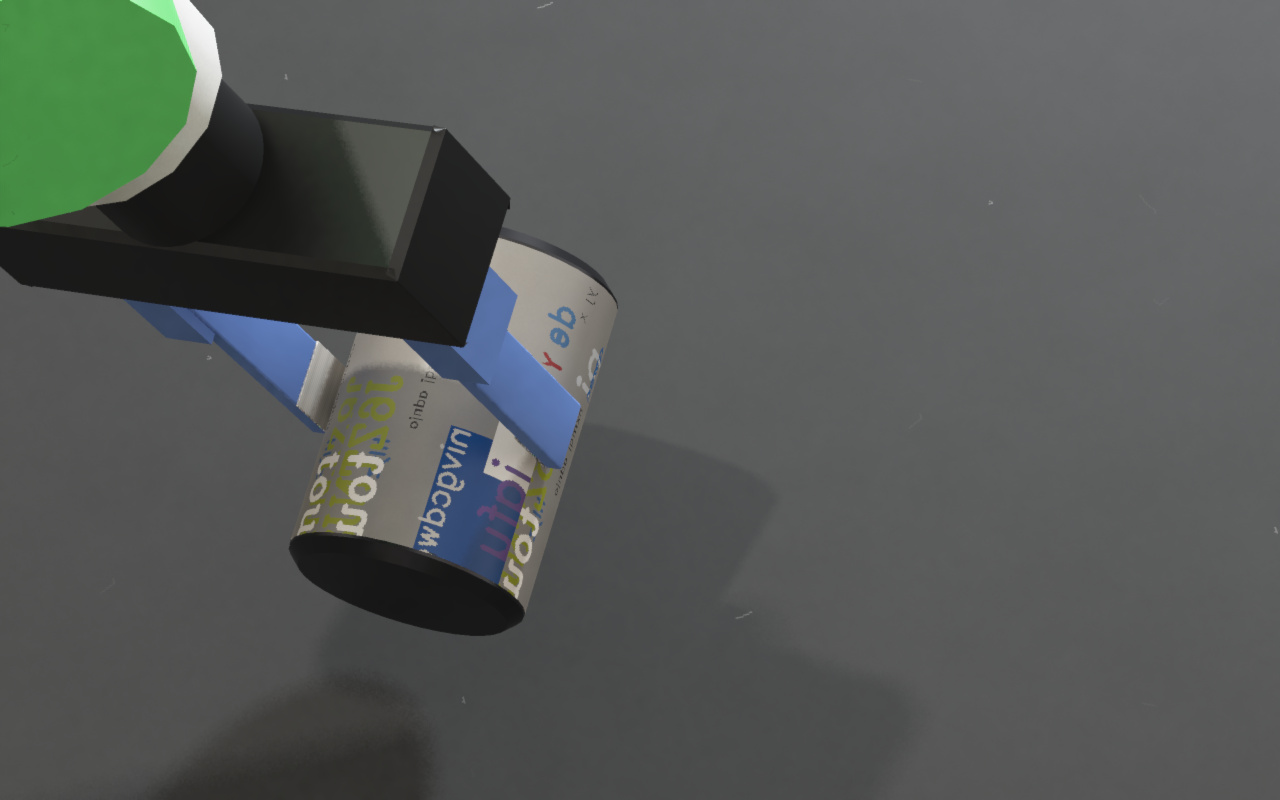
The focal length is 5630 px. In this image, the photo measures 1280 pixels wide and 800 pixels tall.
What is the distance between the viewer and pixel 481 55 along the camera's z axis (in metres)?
1.915

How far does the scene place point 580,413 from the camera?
5.595 ft

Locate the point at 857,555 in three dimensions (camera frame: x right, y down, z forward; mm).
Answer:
(69, 49, 1785)

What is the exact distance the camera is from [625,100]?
1.903 m

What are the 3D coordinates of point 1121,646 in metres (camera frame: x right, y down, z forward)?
(0.151, 0.077, 1.763)

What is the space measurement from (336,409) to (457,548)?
65 millimetres

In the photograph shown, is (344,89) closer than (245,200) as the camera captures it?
No

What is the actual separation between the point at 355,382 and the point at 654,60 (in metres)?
0.262

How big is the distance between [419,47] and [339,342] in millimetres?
130

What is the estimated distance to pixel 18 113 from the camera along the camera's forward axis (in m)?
1.422

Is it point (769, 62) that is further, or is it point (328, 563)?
point (769, 62)

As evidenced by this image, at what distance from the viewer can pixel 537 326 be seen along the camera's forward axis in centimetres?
168.8

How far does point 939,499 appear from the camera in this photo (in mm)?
1799

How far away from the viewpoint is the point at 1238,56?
191.4 cm

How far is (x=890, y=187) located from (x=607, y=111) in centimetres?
10.0

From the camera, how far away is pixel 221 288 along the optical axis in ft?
5.140

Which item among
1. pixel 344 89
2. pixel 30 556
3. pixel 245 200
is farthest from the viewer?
pixel 344 89

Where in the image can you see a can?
(446, 467)
